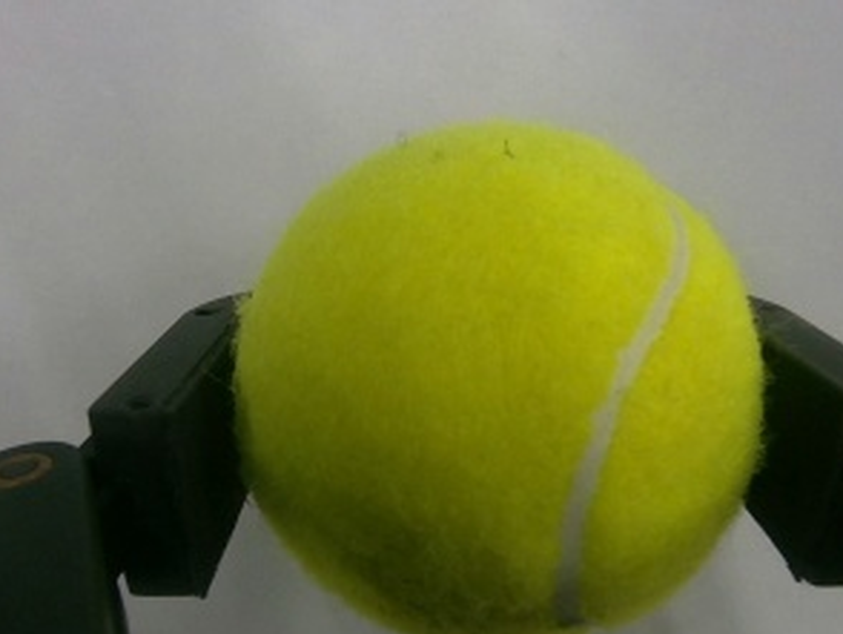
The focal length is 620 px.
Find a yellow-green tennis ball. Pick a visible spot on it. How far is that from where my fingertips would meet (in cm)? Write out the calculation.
Where the fingertips would meet: at (483, 391), depth ~ 11.2 cm
Yellow-green tennis ball: at (497, 380), depth ~ 6.1 cm
Ahead = object depth - fingertip depth = 6.1 - 11.2 = -5.1 cm
Right of the fingertips ~ -0.3 cm
Down from the fingertips ~ -0.5 cm
Straight-line distance = sqrt(ahead**2 + right**2 + down**2) = sqrt((-5.1)**2 + (-0.3)**2 + (-0.5)**2) = 5.1 cm
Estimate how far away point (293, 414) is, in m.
0.067
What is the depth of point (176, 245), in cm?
11.5
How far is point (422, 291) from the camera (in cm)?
6.3
